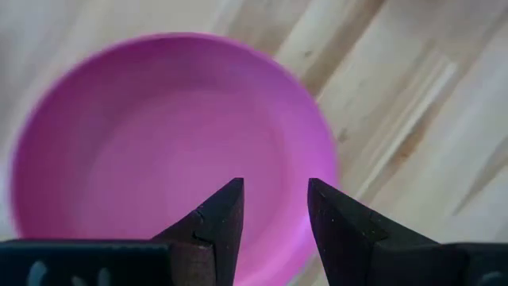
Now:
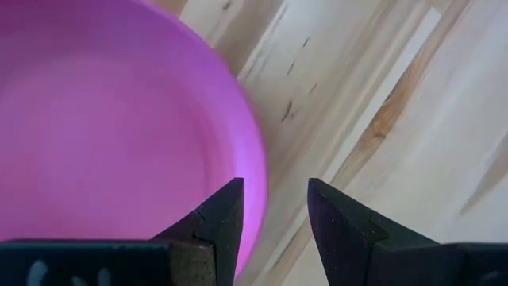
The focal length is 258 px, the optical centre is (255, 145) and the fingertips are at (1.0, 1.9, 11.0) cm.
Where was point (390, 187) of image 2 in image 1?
[406, 195]
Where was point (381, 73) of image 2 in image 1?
[410, 109]
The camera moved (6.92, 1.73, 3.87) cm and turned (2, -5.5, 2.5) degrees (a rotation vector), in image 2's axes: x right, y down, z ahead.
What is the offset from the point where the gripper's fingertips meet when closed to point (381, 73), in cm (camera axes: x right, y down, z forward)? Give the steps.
In image 1: (410, 109)
Lens distortion: small
With the camera's turn undone = (410, 109) rotated by (-2, 5.5, -2.5) degrees = (443, 108)
Parallax in x = 443 - 381 = 62 px
Pixels from centre = 443 - 255 = 188 px
Depth = (focal length * move right - pixels from centre * move ahead) / parallax = (258 * 6.92 - 188 * 3.87) / 62 = (1785.36 - 727.56) / 62 = 1057.8 / 62 = 17.1 cm
Right of the camera = (x - centre x) * depth / focal length = (381 - 255) * 17.1 / 258 = 8.4 cm
Down from the camera = (y - centre y) * depth / focal length = (73 - 145) * 17.1 / 258 = -4.8 cm
From the fingertips = (right, down, depth) - fingertips = (8.4, -4.8, 17.1) - (1.0, 1.9, 11.0) = (7.4, -6.7, 6.1) cm
Between the fingers? no
